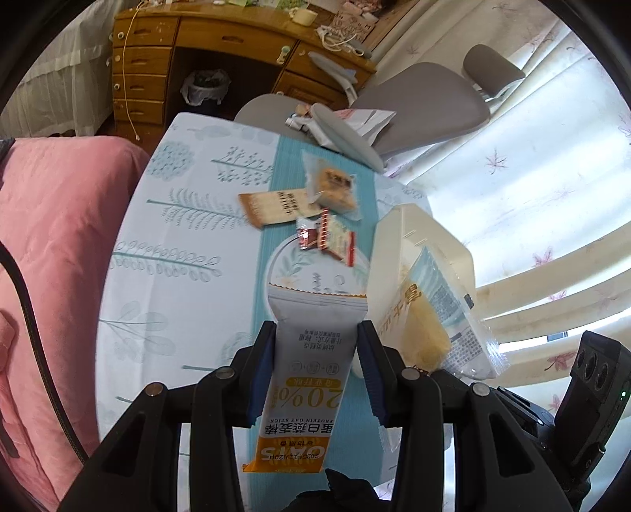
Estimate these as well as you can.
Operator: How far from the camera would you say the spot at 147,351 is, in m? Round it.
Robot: 0.23 m.
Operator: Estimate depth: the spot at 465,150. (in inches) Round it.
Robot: 18 in.
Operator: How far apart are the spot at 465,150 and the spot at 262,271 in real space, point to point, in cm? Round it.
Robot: 54 cm.
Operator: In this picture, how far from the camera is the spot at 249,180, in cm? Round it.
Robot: 37 cm.
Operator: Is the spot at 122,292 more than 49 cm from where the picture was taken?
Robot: No.
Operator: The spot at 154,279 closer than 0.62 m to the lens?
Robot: Yes.
